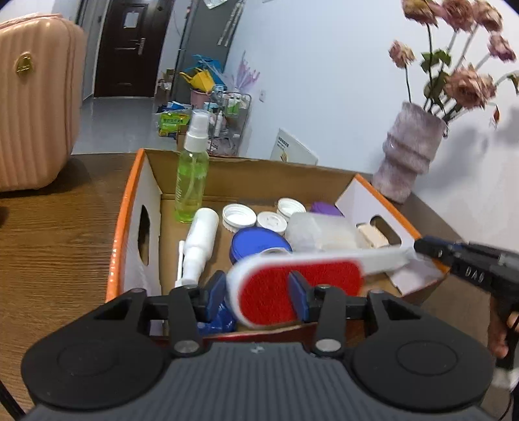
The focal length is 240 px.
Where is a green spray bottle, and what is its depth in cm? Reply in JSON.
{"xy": [191, 181], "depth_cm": 24.7}
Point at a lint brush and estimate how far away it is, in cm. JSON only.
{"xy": [266, 291], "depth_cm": 15.1}
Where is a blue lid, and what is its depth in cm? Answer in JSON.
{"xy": [259, 243], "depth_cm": 26.1}
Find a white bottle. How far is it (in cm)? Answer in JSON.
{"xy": [200, 240], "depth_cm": 22.3}
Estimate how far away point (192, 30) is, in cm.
201.1
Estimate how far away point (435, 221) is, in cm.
53.1
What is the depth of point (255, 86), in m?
1.741
